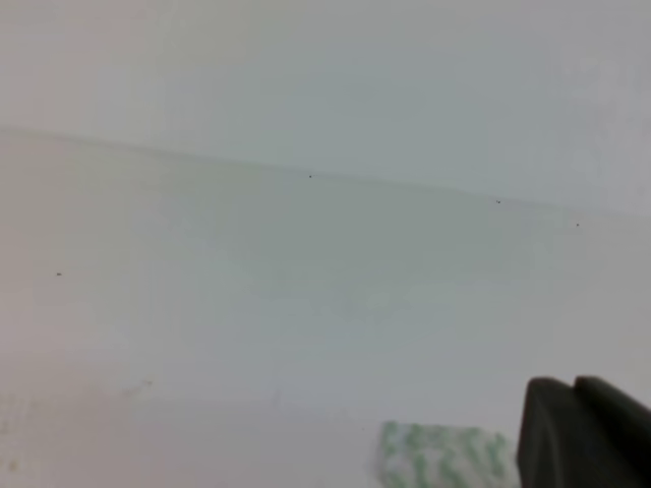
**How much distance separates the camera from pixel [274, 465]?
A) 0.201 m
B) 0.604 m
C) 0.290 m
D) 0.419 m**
C

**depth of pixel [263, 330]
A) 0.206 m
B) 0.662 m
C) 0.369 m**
C

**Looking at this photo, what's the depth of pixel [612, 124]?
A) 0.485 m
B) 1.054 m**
A

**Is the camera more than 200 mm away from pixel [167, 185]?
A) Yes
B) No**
A

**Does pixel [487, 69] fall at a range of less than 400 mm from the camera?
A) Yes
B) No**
B

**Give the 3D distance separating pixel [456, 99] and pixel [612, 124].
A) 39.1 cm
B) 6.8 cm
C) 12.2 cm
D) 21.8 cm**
C

